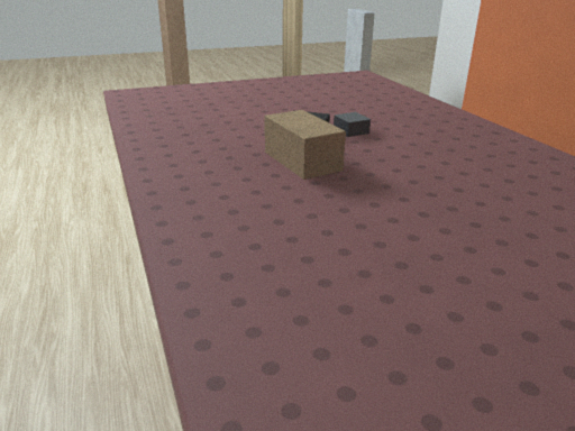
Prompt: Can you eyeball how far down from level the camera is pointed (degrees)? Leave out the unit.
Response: 28

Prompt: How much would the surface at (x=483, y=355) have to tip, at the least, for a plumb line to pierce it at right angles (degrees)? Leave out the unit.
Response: 0

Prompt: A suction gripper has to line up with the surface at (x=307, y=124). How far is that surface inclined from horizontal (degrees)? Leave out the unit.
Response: 0

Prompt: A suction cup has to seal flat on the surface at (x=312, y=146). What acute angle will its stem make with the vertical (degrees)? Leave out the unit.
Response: 90

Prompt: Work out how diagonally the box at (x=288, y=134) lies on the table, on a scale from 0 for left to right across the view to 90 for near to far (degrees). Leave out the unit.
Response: 61

